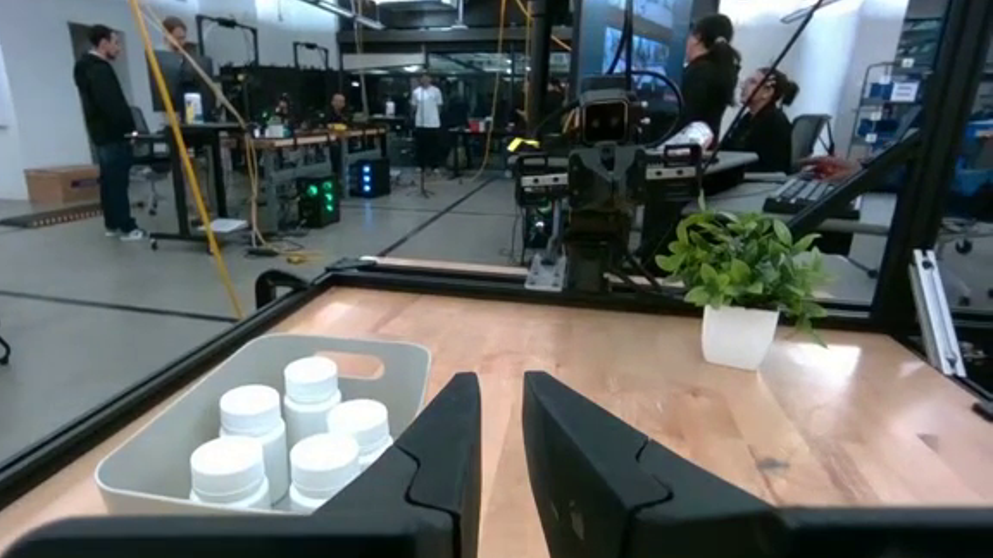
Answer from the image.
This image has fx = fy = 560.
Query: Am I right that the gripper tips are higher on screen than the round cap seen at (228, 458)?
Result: Yep.
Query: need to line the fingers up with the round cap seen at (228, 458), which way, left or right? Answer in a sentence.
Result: Horizontally, the round cap seen at (228, 458) is offset from the gripper to the left.
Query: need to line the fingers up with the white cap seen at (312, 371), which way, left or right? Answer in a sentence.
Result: Horizontally, the white cap seen at (312, 371) is offset from the gripper to the left.
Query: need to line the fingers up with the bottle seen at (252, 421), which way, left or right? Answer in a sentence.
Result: Horizontally, the bottle seen at (252, 421) is offset from the gripper to the left.
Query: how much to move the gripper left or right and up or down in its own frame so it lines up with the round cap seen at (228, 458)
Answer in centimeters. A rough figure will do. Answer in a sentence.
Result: Aligning the claw with the round cap seen at (228, 458) in the gripper frame takes 13 cm to the left and 13 cm down.
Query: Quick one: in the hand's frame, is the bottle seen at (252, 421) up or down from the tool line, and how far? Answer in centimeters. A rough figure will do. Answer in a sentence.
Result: In the gripper frame, the vertical correction needed to align with the bottle seen at (252, 421) is 14 cm down.
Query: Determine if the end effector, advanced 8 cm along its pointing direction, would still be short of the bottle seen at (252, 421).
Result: Yep
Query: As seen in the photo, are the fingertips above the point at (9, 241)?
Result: Nope.
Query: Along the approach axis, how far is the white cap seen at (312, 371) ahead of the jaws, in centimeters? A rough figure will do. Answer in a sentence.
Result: The forward offset of the white cap seen at (312, 371) from the gripper's fingertips along the approach axis is 25 cm.
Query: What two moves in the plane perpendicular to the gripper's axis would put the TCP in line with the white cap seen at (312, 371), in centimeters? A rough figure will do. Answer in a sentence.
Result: The sideways and vertical offset from the gripper's axis to the white cap seen at (312, 371) is 10 cm to the left and 13 cm down.
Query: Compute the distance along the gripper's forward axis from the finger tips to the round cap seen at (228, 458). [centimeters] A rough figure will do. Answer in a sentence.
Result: The remaining forward travel before the fingers are even with the round cap seen at (228, 458) is 15 cm.
